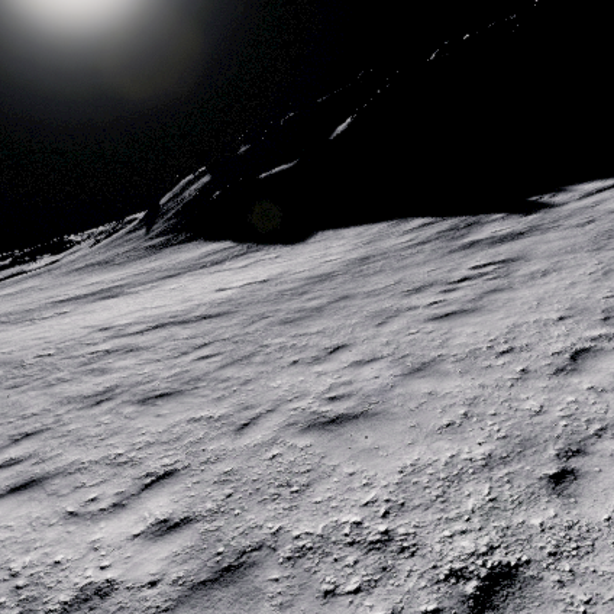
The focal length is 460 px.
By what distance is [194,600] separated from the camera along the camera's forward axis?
399 centimetres

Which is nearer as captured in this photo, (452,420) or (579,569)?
(579,569)

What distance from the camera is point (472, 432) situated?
530cm

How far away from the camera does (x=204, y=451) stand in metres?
6.42

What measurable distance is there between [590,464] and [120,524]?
488cm

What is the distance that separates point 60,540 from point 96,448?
7.27 feet

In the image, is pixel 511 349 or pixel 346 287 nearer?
pixel 511 349

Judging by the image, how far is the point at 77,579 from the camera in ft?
15.1

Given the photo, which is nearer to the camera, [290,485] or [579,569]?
[579,569]

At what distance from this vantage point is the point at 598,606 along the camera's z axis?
3.08 metres

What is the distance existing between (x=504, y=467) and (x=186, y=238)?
42937 mm

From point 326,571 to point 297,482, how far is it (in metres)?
1.32

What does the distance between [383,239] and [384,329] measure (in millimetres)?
12322

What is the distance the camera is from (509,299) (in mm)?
9441

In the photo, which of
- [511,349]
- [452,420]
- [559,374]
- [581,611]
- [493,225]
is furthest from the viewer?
[493,225]

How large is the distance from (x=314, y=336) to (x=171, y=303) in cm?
1034

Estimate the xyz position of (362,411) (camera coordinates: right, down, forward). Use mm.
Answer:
(762, 1425, 6385)

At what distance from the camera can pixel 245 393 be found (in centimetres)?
805

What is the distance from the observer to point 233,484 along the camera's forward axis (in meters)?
5.48

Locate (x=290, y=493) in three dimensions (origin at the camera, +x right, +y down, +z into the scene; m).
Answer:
(-0.18, 1.98, 5.06)

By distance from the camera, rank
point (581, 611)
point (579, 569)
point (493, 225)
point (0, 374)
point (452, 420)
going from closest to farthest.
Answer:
1. point (581, 611)
2. point (579, 569)
3. point (452, 420)
4. point (0, 374)
5. point (493, 225)

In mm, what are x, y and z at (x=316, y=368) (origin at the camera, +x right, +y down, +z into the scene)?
(170, 1089, 8345)

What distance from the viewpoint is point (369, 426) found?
19.6 ft
